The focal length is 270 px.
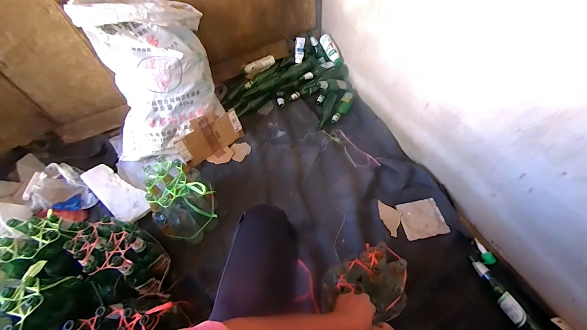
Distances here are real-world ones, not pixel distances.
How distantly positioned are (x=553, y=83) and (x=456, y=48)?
280mm

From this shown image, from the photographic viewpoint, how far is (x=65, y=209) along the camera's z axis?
1082 millimetres

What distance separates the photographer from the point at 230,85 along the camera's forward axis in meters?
1.543

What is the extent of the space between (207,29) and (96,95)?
648 mm

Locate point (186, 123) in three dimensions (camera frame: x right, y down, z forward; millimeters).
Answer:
(-478, -186, 1186)

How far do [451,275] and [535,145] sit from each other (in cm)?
47.5

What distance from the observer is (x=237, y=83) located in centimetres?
156.7

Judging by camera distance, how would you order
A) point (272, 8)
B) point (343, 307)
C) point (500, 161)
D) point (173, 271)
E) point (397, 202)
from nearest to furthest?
1. point (343, 307)
2. point (500, 161)
3. point (173, 271)
4. point (397, 202)
5. point (272, 8)

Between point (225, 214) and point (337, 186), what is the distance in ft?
1.555

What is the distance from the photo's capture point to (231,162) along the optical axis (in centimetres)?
127.3

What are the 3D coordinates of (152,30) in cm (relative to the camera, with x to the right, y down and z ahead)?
(-53.8, -51.2, 101.4)

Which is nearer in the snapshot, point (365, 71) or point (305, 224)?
point (305, 224)

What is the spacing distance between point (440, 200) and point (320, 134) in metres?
0.602

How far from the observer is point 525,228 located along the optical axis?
2.699ft

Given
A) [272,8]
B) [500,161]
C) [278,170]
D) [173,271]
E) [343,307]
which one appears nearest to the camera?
[343,307]

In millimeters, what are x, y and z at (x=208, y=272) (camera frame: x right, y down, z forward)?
(-300, 381, 946)

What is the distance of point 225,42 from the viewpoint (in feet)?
4.558

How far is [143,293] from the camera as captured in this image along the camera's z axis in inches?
33.41

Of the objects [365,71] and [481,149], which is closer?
[481,149]

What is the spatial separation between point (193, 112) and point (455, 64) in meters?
1.018

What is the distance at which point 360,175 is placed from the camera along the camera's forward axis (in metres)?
1.183

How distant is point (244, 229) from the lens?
1.953ft

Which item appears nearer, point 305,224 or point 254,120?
point 305,224
